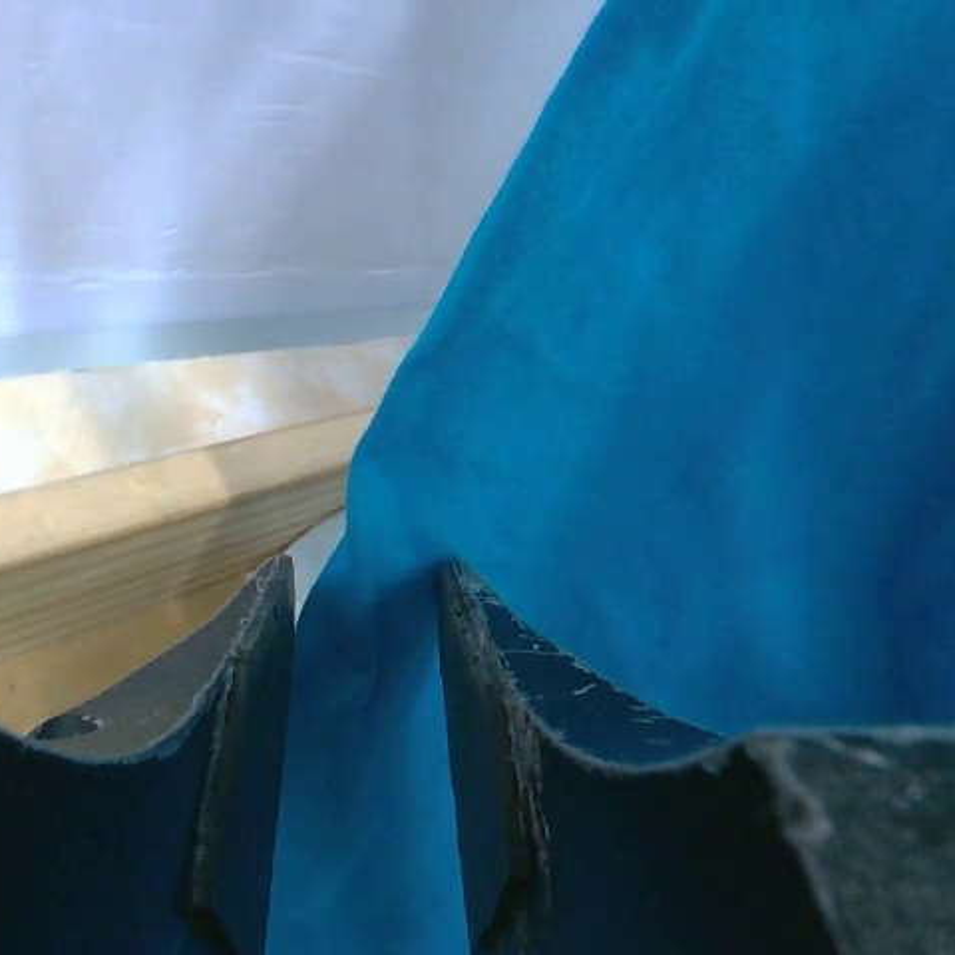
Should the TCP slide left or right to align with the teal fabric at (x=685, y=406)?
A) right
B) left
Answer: A) right
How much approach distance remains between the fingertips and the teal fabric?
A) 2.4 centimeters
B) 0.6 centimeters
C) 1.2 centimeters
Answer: A) 2.4 centimeters
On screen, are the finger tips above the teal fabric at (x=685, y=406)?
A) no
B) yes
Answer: A) no
